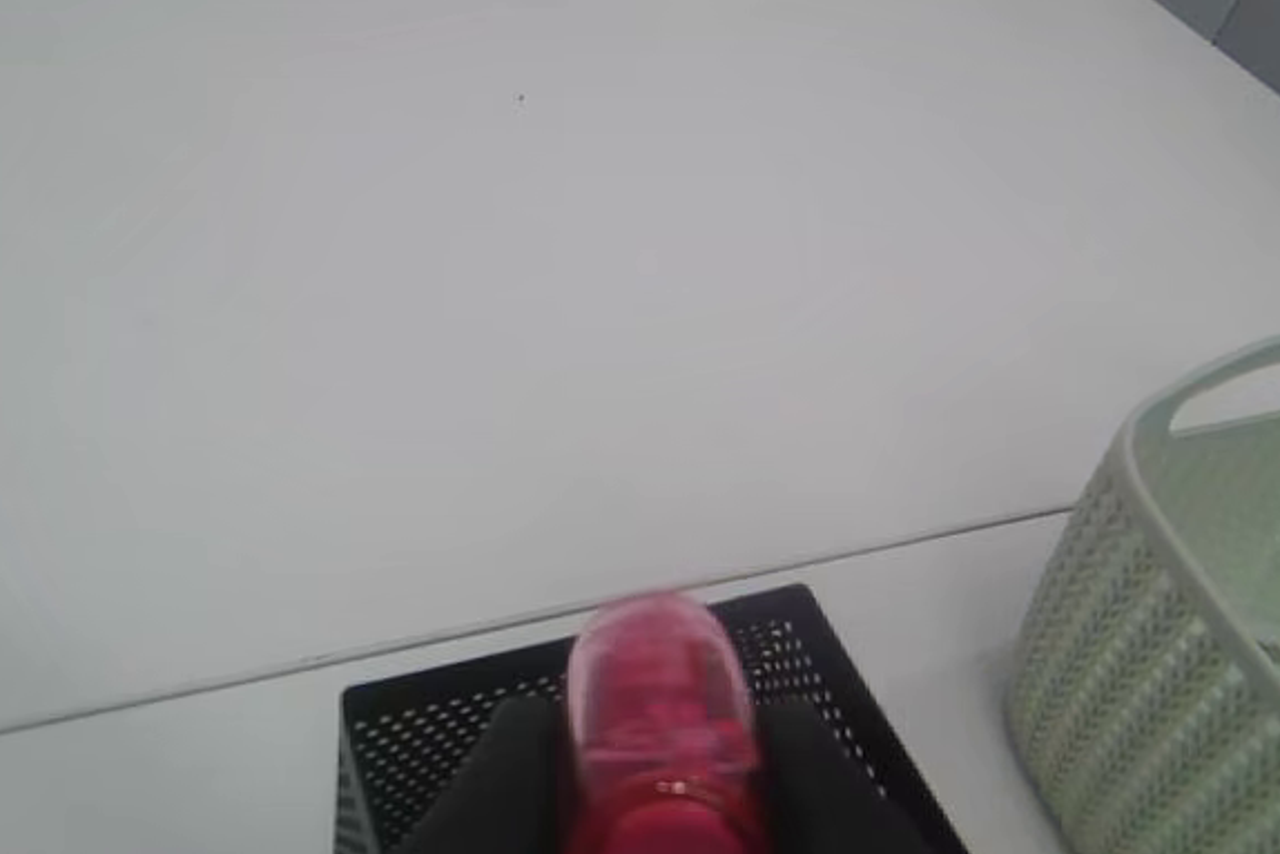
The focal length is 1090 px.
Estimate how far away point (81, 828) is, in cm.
22.8
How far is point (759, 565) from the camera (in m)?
0.319
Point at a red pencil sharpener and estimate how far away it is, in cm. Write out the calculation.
Pixel: (663, 828)
Opposite edges: (576, 806), (759, 806)
Size in the image = 759 - 576 = 183 px
True size ~ 1.6 cm
Distance = focal length * true size / size in the image = 1090 * 1.6 / 183 = 9.5 cm
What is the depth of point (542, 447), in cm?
33.3
